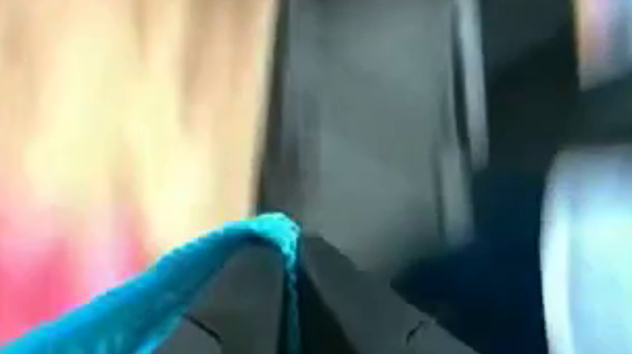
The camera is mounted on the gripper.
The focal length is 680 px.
the spot at (265, 302) camera range (cm): 8
the spot at (389, 321) camera range (cm): 8
the spot at (359, 342) camera range (cm): 7
the spot at (217, 9) camera range (cm): 66
the spot at (55, 213) camera range (cm): 47
